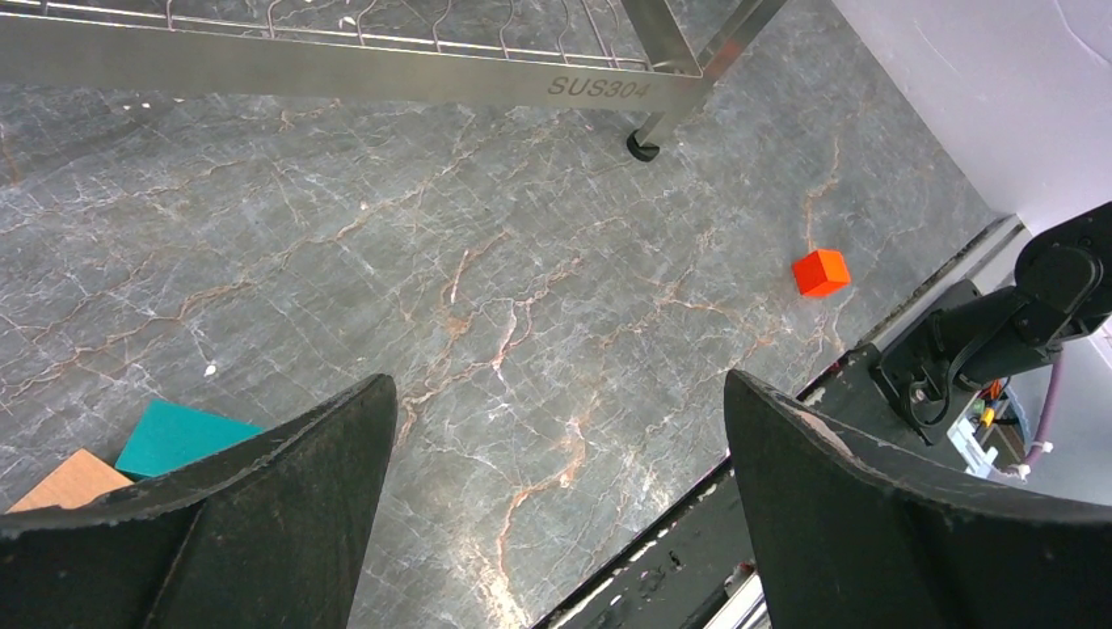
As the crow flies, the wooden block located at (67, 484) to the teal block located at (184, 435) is 0.03 metres.
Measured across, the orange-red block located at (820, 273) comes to 0.04 metres.
